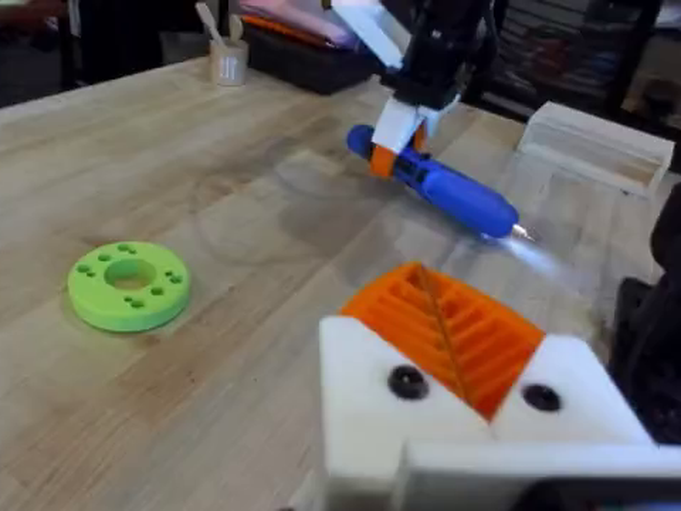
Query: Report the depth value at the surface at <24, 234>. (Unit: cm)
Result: 41.6 centimeters from the camera.
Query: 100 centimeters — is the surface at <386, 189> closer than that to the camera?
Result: yep
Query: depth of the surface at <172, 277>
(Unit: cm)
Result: The depth is 38.2 centimeters.
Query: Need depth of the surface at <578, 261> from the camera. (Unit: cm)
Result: About 56.0 centimeters from the camera.
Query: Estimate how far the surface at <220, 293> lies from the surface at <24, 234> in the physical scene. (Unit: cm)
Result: That's roughly 17.8 centimeters.
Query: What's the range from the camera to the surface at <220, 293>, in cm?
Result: Close to 40.8 centimeters.
